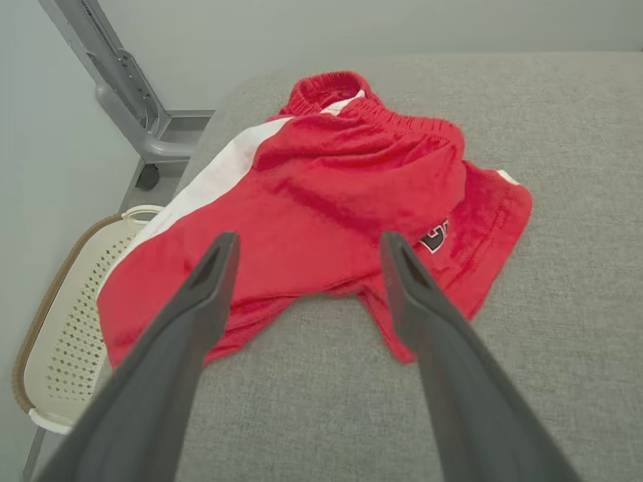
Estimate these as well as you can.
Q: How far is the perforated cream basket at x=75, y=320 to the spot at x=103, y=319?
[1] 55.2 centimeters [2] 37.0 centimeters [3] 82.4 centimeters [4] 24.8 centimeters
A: 2
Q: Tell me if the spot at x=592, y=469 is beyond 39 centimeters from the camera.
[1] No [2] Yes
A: 1
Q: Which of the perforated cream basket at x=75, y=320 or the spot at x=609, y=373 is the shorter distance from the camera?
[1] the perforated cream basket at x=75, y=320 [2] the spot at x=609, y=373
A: 2
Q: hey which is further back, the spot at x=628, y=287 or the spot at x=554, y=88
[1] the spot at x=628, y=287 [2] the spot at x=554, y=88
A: 2
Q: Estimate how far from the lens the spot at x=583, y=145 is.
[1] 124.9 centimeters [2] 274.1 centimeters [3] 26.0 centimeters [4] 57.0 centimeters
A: 3
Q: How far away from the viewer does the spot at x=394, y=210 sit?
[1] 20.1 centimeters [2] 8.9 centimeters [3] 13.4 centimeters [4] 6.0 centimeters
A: 1
